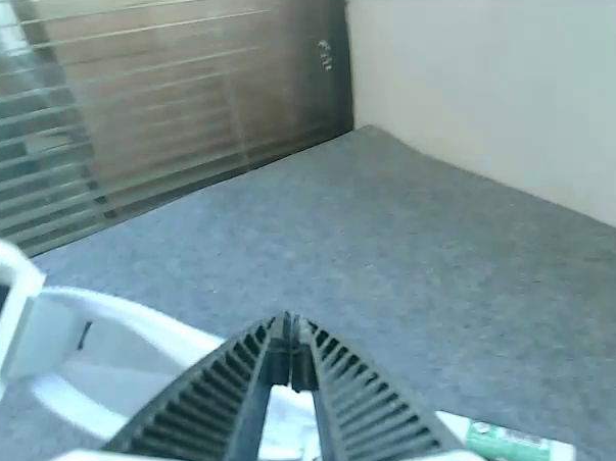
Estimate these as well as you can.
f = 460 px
Pixel 565,49 — depth? (in cm) Roughly is fine.
42
Pixel 3,87 — depth? (in cm) Roughly is fine.
53
Pixel 482,94 — depth? (in cm) Roughly is fine.
52
Pixel 443,316 — depth? (in cm) Roughly is fine.
38
Pixel 398,357 — depth? (in cm) Roughly is fine.
35
Pixel 567,162 — depth? (in cm) Roughly is fine.
46
